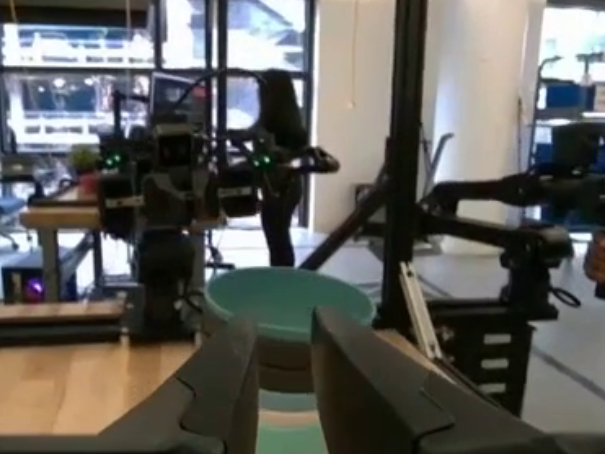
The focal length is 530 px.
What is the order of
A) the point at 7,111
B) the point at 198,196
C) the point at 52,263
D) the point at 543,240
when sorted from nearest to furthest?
1. the point at 198,196
2. the point at 543,240
3. the point at 52,263
4. the point at 7,111

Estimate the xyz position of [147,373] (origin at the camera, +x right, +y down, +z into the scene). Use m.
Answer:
(-0.200, 0.188, 0.655)

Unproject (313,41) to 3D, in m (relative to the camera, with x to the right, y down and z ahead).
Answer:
(0.088, -1.737, 5.047)

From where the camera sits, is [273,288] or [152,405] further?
[273,288]

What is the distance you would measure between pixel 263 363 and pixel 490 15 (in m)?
5.026

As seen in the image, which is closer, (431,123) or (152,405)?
(152,405)

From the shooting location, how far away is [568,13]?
5.150 m

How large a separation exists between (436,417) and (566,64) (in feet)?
19.091

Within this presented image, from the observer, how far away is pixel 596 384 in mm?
2780

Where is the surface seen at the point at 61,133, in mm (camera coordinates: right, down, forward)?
(-2170, -846, 4520)

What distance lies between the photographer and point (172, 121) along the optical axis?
0.655m

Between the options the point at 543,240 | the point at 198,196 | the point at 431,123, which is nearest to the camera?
the point at 198,196

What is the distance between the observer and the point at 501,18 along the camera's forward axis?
477.4cm

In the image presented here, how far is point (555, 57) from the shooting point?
5.039 metres

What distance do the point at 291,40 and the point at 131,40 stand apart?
149.1cm

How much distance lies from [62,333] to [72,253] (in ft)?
6.526

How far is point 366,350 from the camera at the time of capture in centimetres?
8.4

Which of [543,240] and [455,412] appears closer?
[455,412]

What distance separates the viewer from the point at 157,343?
74.3 centimetres

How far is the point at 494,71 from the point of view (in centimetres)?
482.2

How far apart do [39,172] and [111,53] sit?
4.107 feet

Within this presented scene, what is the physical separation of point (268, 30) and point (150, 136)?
4708 millimetres

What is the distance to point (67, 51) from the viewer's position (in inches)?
175.32
